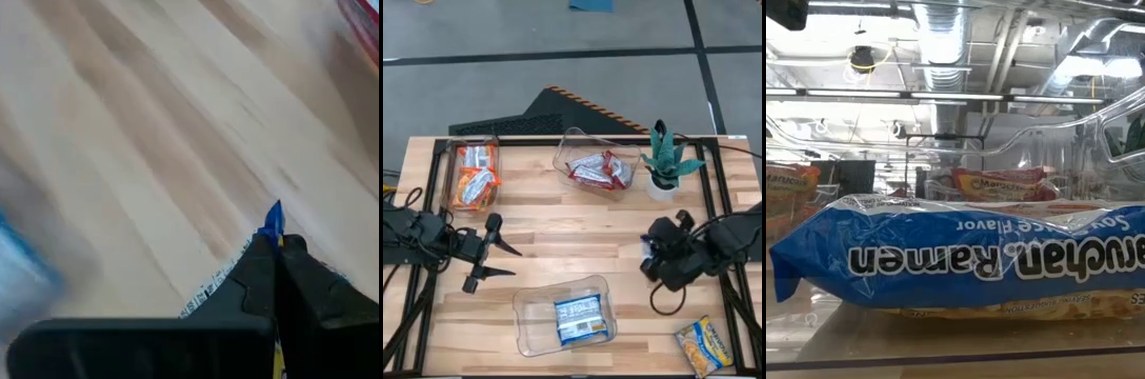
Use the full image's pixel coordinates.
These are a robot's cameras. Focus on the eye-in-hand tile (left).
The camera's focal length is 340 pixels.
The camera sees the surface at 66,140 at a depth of 36 cm.
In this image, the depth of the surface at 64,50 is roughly 41 cm.
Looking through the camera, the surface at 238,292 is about 7 cm away.
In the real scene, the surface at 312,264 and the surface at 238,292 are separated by 2 cm, point to point.
